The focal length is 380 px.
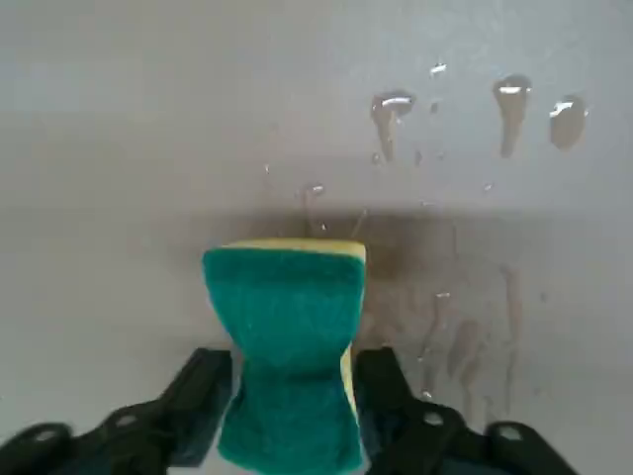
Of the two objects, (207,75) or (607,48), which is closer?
(607,48)

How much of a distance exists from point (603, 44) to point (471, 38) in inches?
1.73

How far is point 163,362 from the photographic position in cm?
20.7

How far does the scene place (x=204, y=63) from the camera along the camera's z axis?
167 millimetres

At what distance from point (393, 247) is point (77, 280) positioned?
0.171 metres

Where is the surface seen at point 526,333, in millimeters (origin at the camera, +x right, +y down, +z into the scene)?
(87, 39, 159)

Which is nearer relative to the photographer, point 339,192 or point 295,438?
point 295,438

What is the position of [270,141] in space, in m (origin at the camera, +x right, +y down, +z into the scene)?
(-0.021, -0.044, 0.167)

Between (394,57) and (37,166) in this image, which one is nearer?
(394,57)

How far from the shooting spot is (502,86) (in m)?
0.142

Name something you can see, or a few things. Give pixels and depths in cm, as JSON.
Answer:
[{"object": "sponge", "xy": [288, 317], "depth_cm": 12.8}]

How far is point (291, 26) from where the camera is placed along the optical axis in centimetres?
15.5

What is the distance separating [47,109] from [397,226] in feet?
0.594

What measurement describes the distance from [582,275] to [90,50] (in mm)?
236

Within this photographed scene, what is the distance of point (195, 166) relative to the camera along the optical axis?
0.583ft

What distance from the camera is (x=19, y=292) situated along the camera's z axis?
220 mm

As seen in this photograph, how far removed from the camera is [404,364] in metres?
0.175

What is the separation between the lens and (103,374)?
219 millimetres
